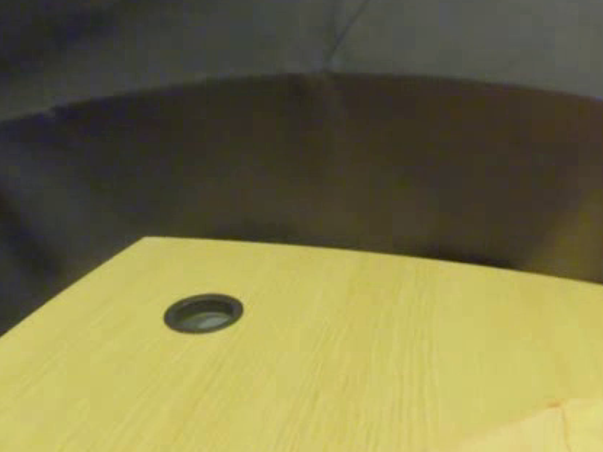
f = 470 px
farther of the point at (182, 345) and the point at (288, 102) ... point at (288, 102)
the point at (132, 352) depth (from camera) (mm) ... 274
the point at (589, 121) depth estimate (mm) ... 338
